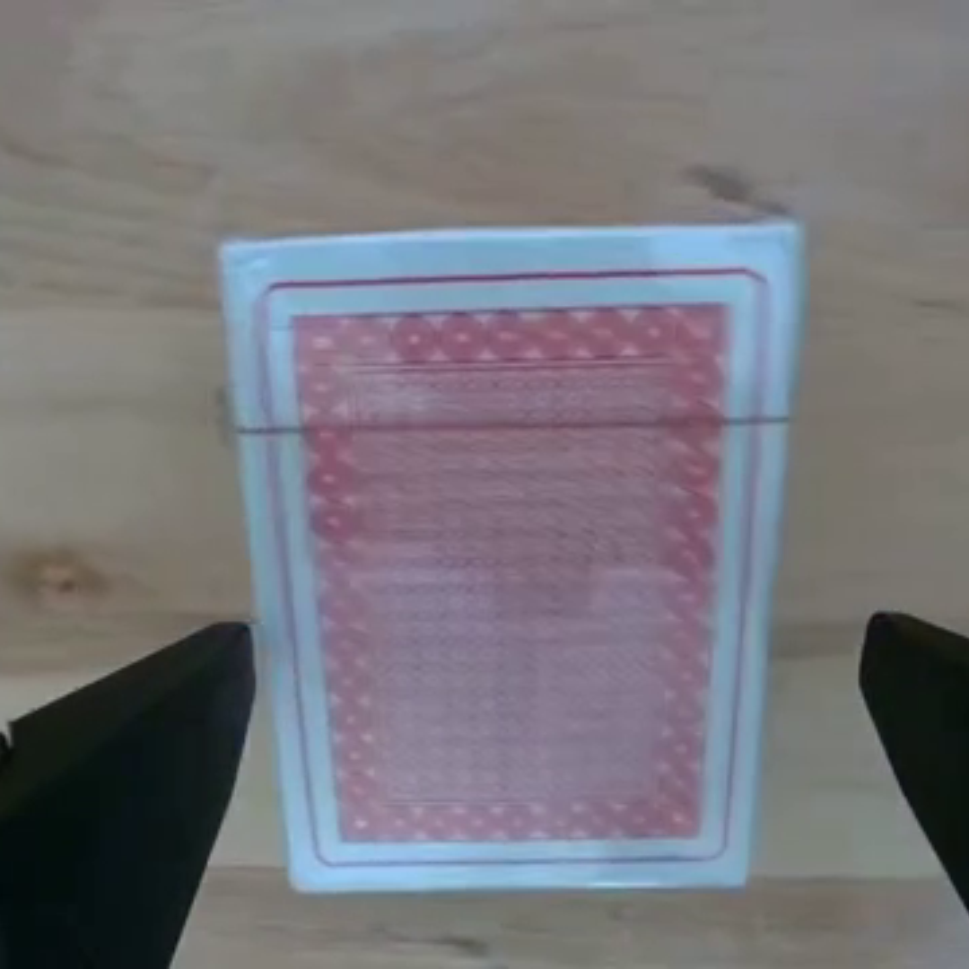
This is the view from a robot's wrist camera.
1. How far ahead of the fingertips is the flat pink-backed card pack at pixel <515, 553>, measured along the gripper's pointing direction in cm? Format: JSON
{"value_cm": 1.4}
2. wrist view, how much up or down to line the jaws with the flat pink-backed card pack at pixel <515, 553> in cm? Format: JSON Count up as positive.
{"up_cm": 0.6}
